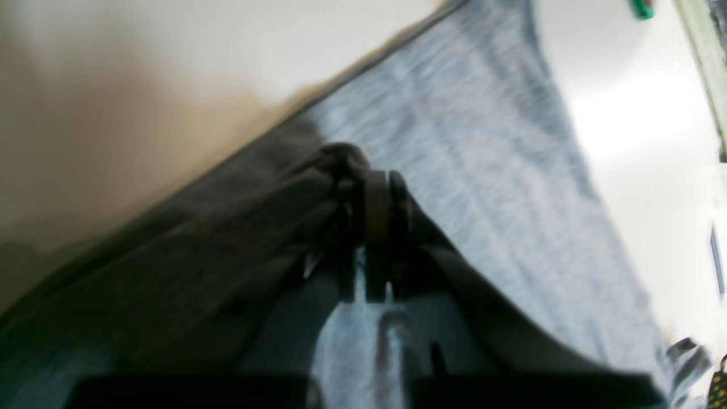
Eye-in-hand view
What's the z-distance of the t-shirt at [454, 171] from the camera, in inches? ~7.6 inches
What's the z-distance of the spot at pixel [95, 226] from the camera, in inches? ~4.1 inches
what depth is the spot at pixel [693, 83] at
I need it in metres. ~0.481 metres
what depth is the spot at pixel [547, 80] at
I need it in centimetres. ~26.0 centimetres
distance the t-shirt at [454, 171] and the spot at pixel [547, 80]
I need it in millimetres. ~145 millimetres
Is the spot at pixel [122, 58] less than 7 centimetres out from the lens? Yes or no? no
